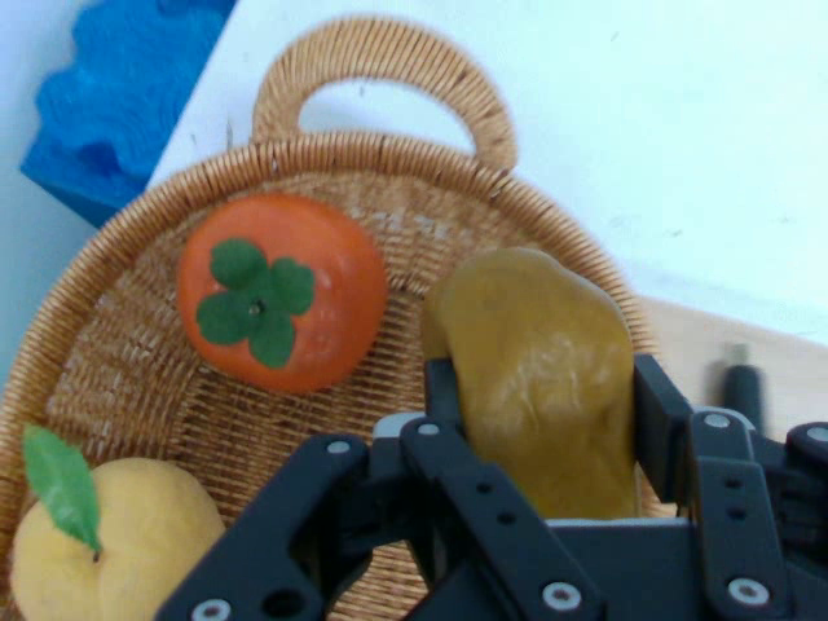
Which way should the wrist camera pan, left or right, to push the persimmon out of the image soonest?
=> Right
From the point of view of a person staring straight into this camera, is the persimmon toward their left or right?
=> Right
